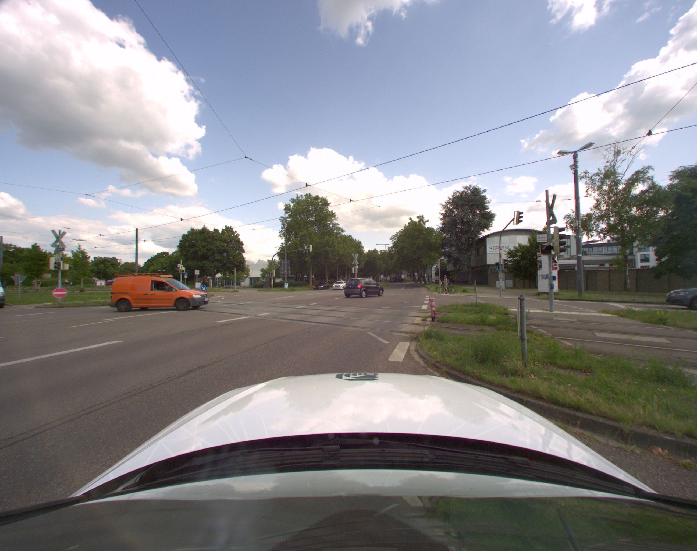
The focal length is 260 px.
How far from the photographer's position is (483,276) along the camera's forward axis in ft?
161

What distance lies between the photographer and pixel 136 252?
49.1m

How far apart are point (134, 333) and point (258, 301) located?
11912mm

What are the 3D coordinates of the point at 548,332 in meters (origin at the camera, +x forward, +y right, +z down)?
(7.09, 5.30, 1.57)

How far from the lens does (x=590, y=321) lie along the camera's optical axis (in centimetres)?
880

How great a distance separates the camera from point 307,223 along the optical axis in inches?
1920

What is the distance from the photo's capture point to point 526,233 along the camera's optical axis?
44.0 metres

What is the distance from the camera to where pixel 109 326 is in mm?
8663

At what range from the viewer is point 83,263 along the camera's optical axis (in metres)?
36.0

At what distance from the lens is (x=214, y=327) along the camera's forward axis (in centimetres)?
834

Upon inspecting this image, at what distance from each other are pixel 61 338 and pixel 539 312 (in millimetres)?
16025

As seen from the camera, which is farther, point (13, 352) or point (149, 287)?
point (149, 287)

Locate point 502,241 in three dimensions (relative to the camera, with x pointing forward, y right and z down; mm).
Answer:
(44416, 25404, -5499)

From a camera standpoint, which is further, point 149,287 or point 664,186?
point 664,186

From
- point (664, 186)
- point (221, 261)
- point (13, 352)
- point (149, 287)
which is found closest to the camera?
point (13, 352)

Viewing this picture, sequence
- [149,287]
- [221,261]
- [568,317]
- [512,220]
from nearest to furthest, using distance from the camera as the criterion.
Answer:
[568,317]
[149,287]
[512,220]
[221,261]

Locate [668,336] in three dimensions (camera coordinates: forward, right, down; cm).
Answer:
(649, 783, 154)

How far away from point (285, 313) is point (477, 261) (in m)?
48.0

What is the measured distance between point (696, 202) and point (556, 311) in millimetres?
18540

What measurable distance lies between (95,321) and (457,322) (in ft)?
44.0

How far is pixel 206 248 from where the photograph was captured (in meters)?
48.8

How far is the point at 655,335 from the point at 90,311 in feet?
75.7

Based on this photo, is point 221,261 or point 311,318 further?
point 221,261
